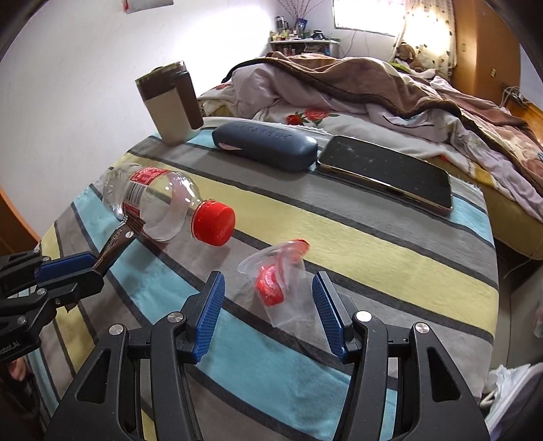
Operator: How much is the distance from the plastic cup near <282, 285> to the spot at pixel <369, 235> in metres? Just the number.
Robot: 0.083
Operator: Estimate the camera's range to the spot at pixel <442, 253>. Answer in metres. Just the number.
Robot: 0.127
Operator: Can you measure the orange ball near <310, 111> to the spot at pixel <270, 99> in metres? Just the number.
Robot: Orange ball not found
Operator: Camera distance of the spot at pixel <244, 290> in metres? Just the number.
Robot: 0.138
